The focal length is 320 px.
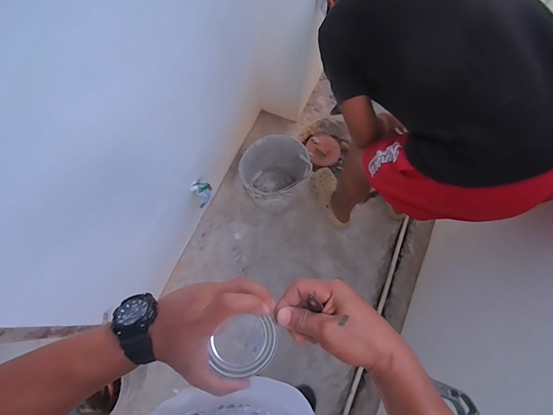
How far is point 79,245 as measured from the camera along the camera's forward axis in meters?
0.782

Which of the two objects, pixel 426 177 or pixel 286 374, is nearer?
pixel 426 177

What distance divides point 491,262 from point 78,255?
110.7 cm

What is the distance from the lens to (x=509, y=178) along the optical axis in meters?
0.623

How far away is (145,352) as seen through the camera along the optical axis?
0.349 m

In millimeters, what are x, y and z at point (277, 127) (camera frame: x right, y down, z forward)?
(6, -428, 1744)

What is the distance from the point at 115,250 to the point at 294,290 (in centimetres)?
74.6

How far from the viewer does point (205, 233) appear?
1.479 metres

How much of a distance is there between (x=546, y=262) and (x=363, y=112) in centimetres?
57.4

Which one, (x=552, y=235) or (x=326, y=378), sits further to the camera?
(x=326, y=378)

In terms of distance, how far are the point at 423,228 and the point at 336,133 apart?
2.093ft

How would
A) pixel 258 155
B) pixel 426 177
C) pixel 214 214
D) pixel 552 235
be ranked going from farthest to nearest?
pixel 214 214 > pixel 258 155 > pixel 552 235 > pixel 426 177

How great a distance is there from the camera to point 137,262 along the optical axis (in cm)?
107.3

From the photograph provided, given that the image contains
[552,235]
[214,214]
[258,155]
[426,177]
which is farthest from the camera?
[214,214]

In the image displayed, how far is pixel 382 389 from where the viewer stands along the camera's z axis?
1.052 feet

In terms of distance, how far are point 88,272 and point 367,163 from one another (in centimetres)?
79.6

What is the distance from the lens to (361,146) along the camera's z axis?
98.3 centimetres

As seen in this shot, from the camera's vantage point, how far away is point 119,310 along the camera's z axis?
35.5 centimetres

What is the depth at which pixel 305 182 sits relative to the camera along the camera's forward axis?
1.546 m

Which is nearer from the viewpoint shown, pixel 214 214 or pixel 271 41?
pixel 271 41

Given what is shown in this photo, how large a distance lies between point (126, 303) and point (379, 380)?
0.920ft

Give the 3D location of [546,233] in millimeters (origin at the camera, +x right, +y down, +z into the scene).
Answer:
(652, 63, 783)

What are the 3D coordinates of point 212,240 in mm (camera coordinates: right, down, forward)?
(-293, 148, 1474)
